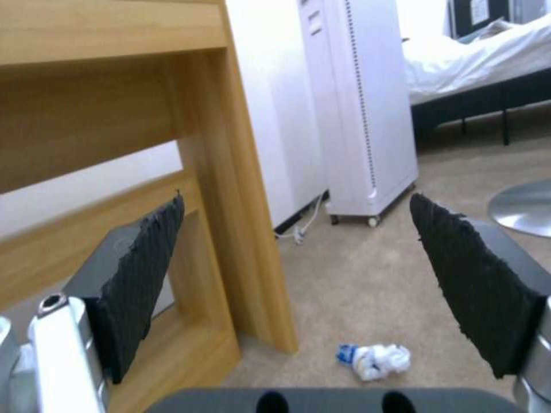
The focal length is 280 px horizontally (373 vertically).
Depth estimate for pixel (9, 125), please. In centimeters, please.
60.6 centimeters from the camera.
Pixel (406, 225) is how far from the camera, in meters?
I'd say 1.276 meters.
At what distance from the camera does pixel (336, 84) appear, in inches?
About 50.7 inches.
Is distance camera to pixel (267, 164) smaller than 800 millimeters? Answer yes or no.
No
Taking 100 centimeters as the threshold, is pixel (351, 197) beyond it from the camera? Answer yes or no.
Yes
